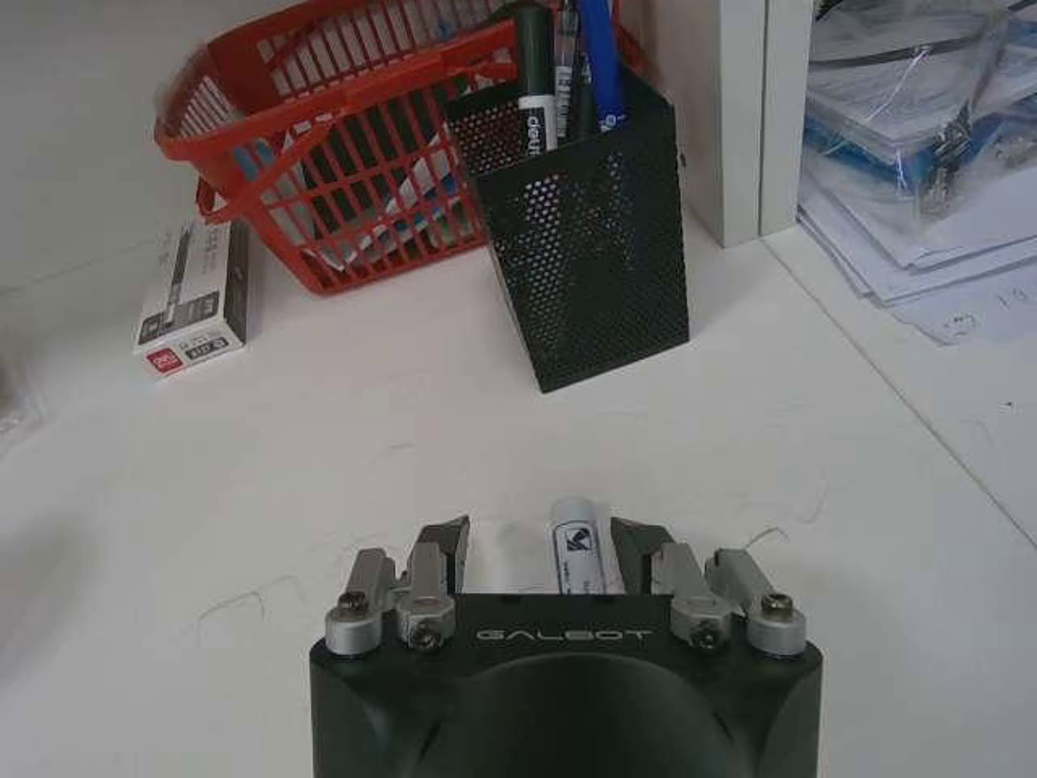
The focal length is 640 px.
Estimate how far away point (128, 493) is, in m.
0.316
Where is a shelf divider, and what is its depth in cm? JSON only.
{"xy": [742, 114], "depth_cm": 27.3}
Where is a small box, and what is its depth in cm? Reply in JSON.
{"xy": [198, 297], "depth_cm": 38.2}
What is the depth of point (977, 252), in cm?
26.7
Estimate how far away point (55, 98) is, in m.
0.423
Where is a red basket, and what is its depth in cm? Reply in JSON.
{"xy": [324, 148], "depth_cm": 30.6}
